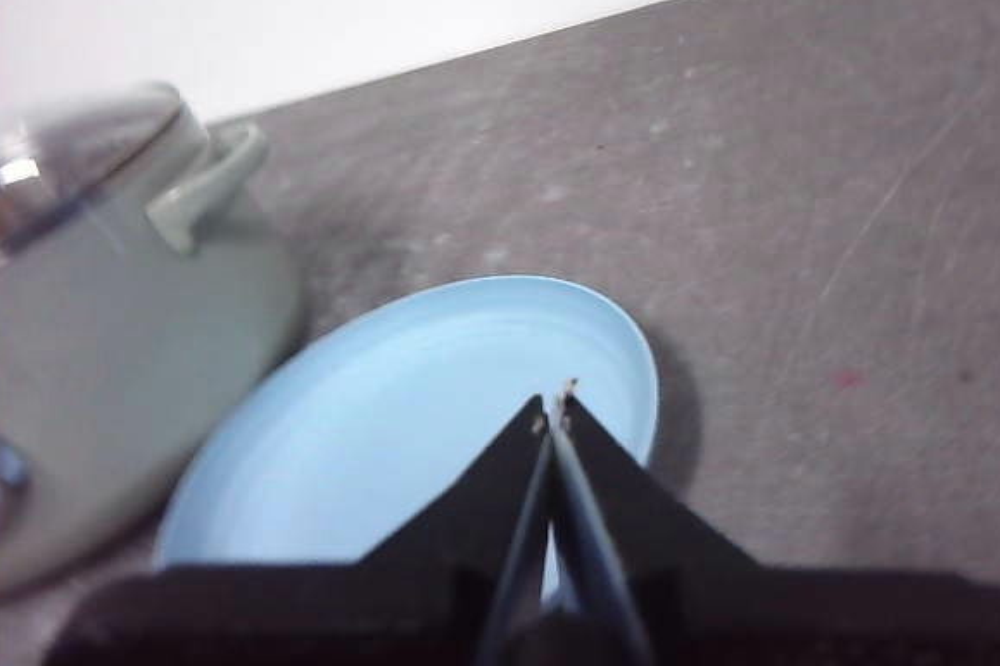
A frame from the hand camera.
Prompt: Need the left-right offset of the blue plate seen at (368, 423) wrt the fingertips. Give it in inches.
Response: left by 3.2

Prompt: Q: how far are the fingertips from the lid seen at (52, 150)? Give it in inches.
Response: 16.4

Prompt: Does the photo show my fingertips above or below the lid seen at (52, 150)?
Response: below

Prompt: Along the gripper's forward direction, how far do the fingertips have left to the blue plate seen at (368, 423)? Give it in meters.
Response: 0.184

